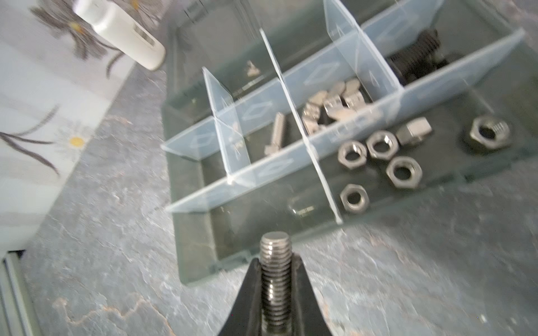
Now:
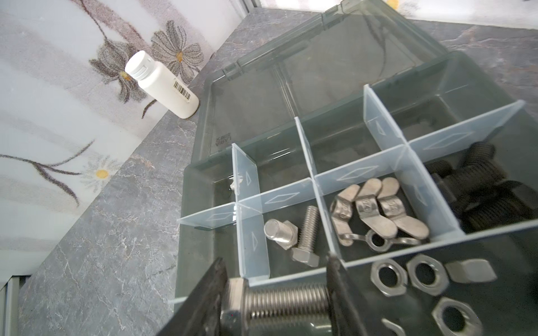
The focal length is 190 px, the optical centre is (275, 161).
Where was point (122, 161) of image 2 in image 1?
[95, 125]
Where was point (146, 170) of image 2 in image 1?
[123, 127]
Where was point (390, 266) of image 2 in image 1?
[354, 147]
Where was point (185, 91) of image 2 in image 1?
[148, 36]
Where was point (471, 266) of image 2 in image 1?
[413, 124]
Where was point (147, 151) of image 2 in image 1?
[120, 109]
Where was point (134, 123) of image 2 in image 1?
[99, 83]
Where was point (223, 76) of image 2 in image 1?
[186, 17]
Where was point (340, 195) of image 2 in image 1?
[309, 100]
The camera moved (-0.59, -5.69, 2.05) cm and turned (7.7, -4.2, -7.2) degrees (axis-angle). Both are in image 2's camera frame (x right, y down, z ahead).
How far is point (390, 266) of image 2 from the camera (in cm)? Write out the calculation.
Same point in image 1: (354, 147)
Lens distortion: small, but non-square pixels can throw off triangulation
Estimated depth ~ 15.0 cm
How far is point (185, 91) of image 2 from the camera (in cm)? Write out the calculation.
Same point in image 1: (148, 36)
Lens distortion: small, but non-square pixels can throw off triangulation
Estimated depth ~ 33.4 cm
